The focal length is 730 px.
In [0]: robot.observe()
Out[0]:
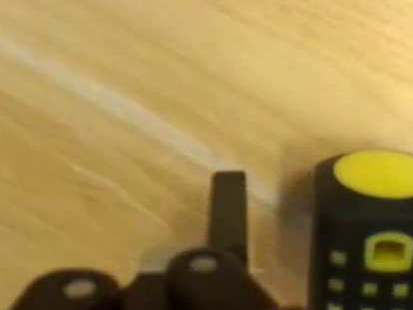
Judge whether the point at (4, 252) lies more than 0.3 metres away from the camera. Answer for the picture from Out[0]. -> nope
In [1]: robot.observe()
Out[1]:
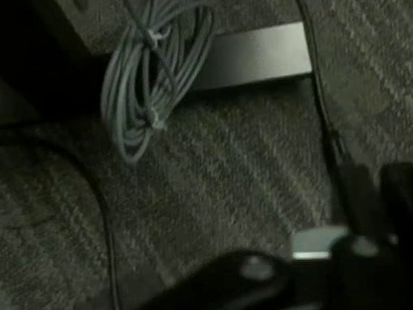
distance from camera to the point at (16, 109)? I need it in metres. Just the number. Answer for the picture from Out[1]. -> 1.076
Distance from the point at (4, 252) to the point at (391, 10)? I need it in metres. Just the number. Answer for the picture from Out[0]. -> 0.114
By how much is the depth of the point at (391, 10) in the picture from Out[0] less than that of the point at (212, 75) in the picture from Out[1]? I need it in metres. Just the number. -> 0.876
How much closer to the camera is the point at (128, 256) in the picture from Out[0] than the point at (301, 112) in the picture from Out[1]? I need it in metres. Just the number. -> 0.886
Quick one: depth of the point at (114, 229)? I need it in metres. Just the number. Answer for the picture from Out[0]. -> 0.187
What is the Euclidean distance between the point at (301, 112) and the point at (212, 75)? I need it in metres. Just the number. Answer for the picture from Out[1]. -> 0.142
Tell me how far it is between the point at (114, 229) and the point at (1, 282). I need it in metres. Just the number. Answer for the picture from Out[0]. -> 0.034
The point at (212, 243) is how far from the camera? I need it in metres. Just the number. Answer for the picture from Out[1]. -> 1.047
